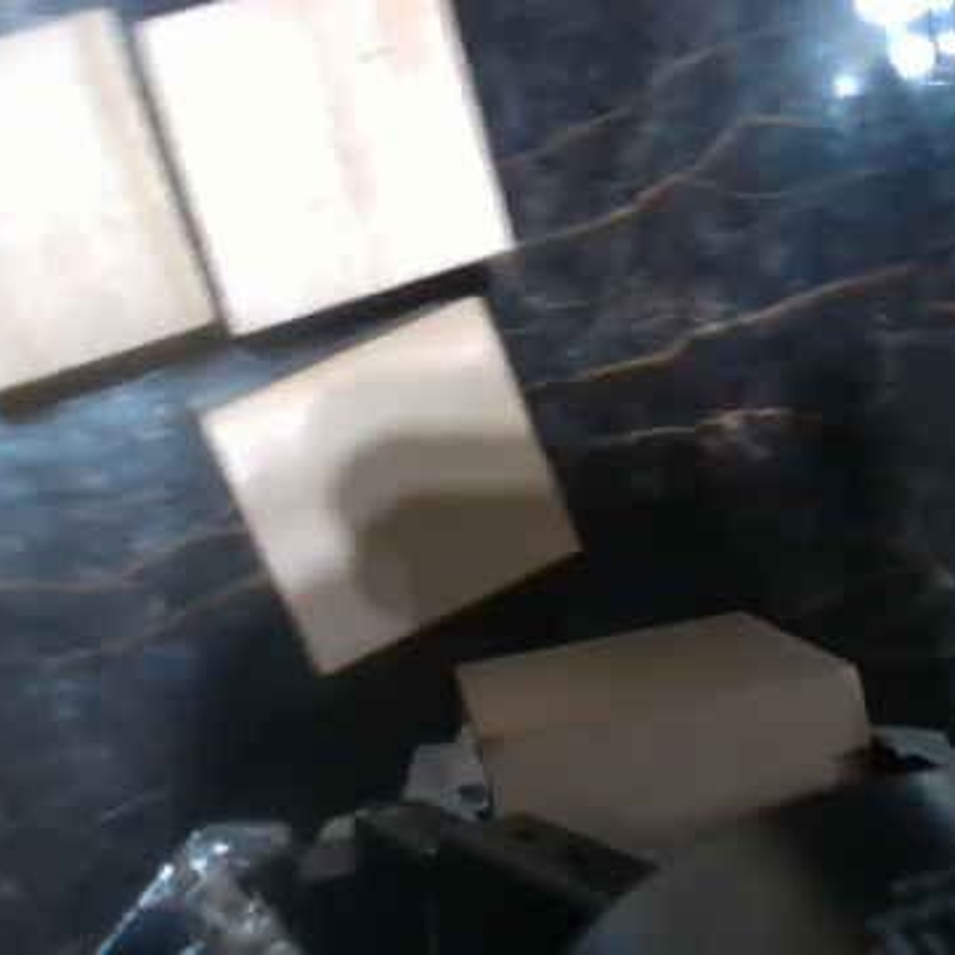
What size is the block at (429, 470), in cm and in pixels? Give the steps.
Physical size ≈ 6.0 cm
Edge pixels: (261, 546), (529, 425)
Apparent size = sqrt((529 - 261)^2 + (546 - 425)^2) = 294 px
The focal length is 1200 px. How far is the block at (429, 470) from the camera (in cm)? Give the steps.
Depth = focal length * physical size / apparent size = 1200 * 6.0 / 294 = 24.5 cm
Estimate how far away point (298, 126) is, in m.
0.233
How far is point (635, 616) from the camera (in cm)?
31.8
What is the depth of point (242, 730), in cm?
30.1
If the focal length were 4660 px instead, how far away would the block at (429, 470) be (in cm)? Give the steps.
Depth = focal length * physical size / apparent size = 4660 * 6.0 / 294 = 95.1 cm
